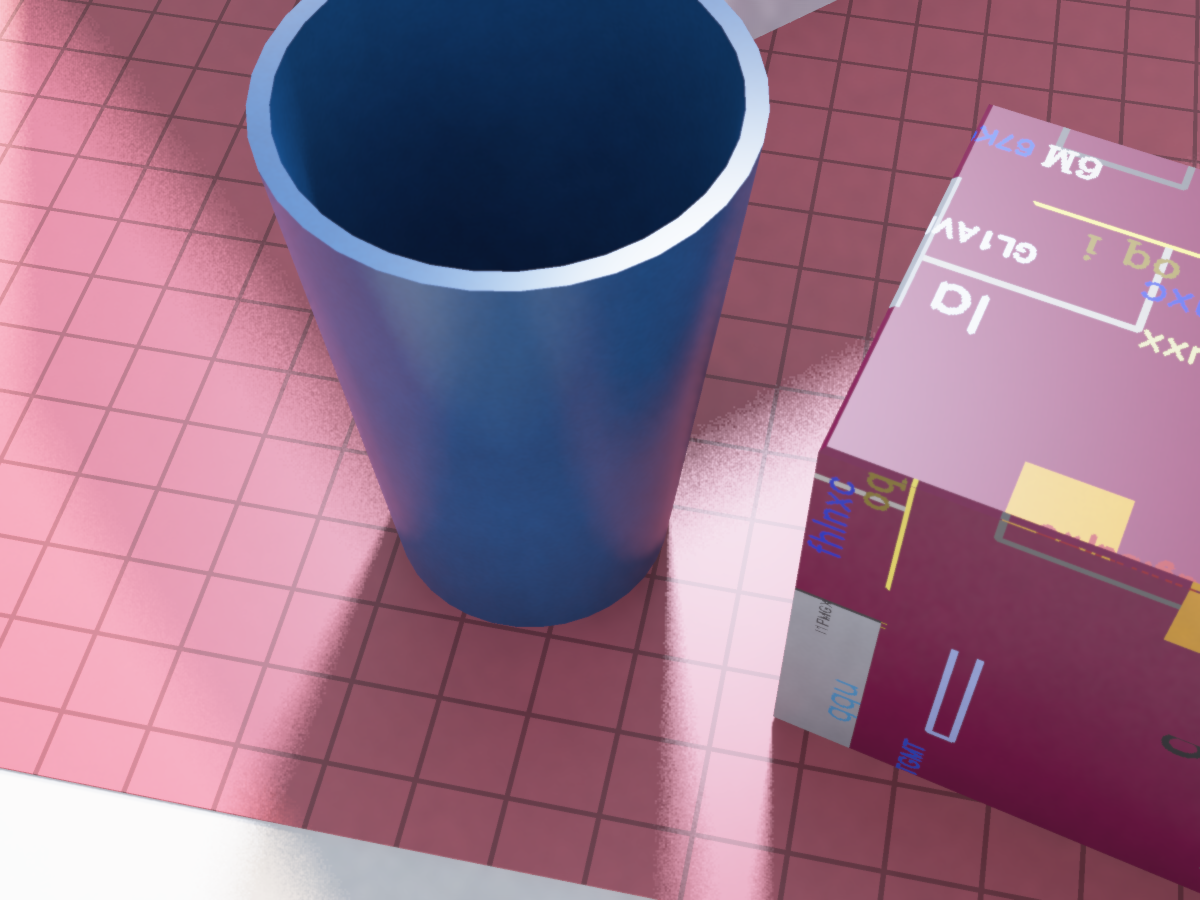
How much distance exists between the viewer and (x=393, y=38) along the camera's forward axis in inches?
9.86

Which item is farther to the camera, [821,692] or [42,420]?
[42,420]

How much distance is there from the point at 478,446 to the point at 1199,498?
0.309 ft

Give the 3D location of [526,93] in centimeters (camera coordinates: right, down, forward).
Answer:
(-1.1, -5.4, 26.5)

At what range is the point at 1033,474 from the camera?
22.0cm

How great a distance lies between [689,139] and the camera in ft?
0.831

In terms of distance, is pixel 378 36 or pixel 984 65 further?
pixel 984 65

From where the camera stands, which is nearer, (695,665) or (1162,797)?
(1162,797)

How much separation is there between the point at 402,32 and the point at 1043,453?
0.353 ft

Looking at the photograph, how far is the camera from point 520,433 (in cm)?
23.7

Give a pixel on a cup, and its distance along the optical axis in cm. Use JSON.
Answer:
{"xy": [516, 172], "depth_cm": 27.6}

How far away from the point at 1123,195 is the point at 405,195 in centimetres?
10.7

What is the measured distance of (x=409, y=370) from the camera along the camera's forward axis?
0.749ft

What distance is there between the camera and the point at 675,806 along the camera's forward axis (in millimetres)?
275

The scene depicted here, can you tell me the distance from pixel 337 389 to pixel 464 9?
0.302 ft

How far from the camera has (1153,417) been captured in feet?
0.737

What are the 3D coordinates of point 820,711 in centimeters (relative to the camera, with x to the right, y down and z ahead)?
(3.5, 4.1, 27.5)

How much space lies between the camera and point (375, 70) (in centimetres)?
25.2
